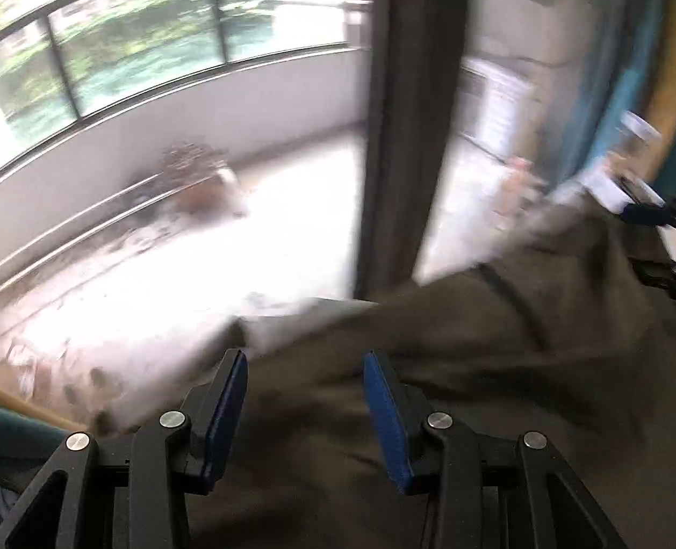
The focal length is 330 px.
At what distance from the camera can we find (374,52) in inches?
8.65

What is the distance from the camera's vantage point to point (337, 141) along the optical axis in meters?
1.68

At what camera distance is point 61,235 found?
42.41 inches

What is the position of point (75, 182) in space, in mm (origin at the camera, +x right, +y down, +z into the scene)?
(-1087, -391, 1025)

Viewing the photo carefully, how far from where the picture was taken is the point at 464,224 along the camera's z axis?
1297mm

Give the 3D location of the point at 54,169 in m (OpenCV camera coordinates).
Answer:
(-1.143, -0.435, 0.930)

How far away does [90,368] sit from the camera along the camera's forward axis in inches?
32.07

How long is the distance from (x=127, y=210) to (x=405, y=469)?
1.51 meters

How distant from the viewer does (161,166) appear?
118.7 centimetres

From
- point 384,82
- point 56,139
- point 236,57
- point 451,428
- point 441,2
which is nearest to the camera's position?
point 451,428

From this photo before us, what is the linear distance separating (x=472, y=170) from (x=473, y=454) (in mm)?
1752

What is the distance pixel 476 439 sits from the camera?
0.07 meters

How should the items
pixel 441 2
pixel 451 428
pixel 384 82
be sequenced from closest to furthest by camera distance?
pixel 451 428, pixel 441 2, pixel 384 82

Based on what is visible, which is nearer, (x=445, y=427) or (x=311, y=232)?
(x=445, y=427)

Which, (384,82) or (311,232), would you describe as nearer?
(384,82)

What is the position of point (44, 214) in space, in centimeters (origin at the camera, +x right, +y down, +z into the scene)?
(-124.3, -26.2, 98.5)

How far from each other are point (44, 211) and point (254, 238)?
970 millimetres

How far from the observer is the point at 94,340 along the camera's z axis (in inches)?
34.61

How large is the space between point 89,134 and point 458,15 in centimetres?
139.3

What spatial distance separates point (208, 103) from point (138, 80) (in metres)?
0.35

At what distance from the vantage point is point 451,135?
289mm

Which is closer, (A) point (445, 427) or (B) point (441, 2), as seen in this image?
(A) point (445, 427)

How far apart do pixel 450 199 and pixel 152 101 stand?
135.8cm
